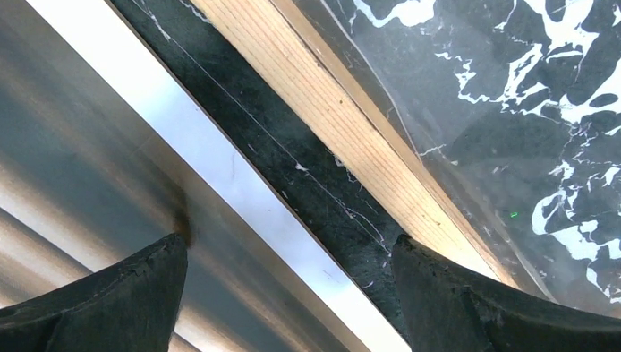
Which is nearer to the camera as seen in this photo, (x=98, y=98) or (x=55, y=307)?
(x=55, y=307)

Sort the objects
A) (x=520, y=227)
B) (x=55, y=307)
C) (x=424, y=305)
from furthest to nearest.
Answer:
(x=520, y=227), (x=424, y=305), (x=55, y=307)

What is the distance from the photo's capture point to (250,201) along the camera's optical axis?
0.145 meters

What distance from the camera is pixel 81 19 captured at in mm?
110

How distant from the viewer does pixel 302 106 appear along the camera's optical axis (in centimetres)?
13.2

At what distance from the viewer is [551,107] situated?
144mm

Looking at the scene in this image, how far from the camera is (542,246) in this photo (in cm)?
17.6

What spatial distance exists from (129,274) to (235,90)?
65 millimetres

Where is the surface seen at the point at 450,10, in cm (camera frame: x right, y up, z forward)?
(4.4, 5.1, 12.4)

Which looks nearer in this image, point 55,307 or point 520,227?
point 55,307

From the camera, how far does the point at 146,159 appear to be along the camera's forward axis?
5.19 inches

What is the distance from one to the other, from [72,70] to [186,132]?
1.50 inches

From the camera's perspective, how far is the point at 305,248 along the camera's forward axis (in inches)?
6.20

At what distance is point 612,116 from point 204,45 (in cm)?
15.0

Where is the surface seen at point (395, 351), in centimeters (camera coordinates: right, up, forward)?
(4.3, -9.0, 19.4)

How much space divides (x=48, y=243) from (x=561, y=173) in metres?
0.204

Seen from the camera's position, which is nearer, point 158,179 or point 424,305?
point 424,305

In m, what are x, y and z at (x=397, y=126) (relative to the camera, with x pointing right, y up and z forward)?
(0.031, 0.017, 0.140)

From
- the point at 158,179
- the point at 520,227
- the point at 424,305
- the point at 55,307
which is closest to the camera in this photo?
the point at 55,307

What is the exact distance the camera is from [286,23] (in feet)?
0.393

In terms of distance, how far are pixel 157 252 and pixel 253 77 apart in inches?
2.48

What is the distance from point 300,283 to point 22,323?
0.117 meters

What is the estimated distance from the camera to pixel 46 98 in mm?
118
